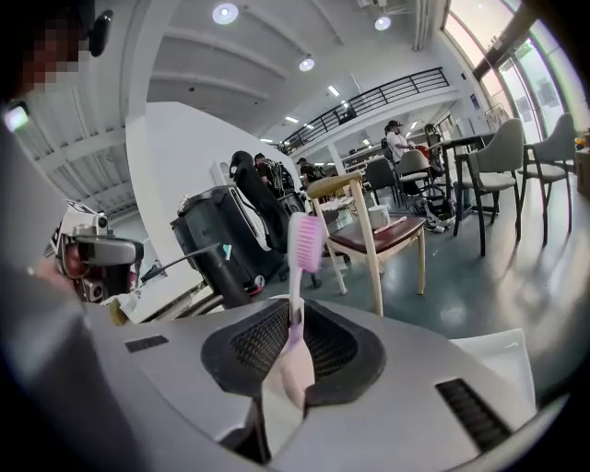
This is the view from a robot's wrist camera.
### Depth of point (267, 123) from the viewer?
about 17.7 ft

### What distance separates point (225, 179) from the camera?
about 7.5 ft

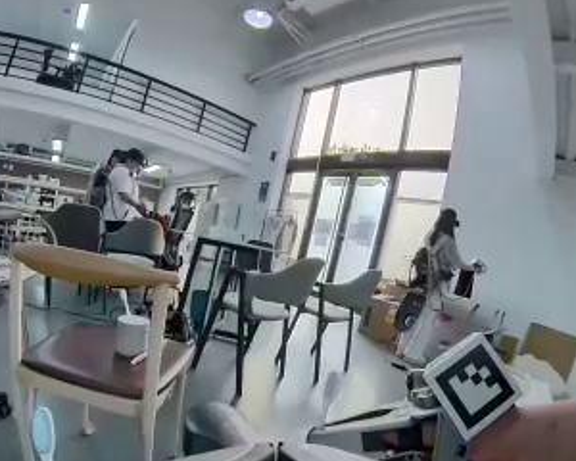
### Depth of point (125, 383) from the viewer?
about 1.7 ft

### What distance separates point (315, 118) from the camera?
about 20.0 ft

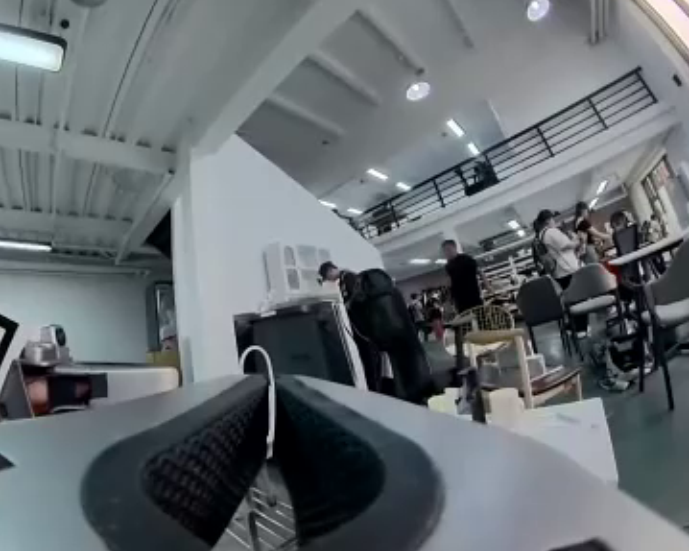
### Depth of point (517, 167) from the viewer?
about 18.4 ft

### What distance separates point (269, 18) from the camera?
about 4.1 ft

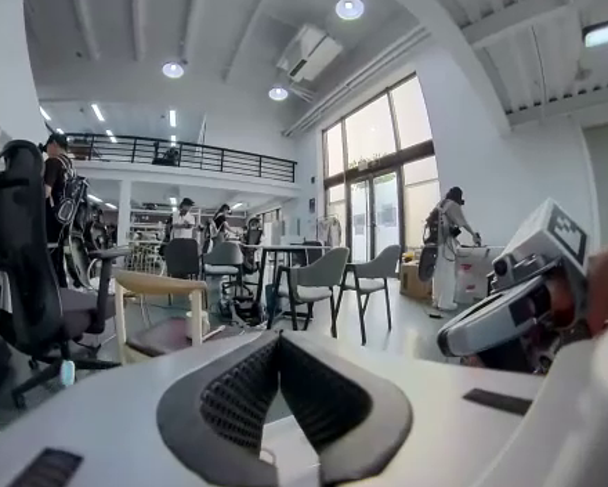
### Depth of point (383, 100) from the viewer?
about 14.2 ft

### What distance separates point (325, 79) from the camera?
about 16.1 ft

